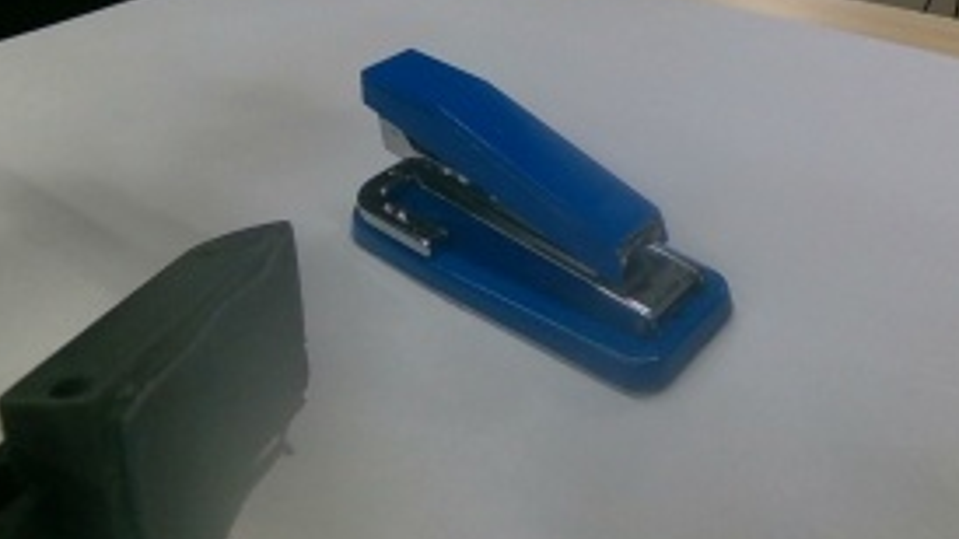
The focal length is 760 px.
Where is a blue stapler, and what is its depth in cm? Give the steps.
Pixel: (498, 215)
Opposite edges: (476, 310), (574, 148)
Size in the image = √((574 − 476)² + (310 − 148)²) = 189 px
Actual size ≈ 5.8 cm
Depth = focal length × actual size / size in the image = 760 × 5.8 / 189 = 23.3 cm
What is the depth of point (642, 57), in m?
0.38
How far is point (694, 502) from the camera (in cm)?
18.1
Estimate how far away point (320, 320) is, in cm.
24.0
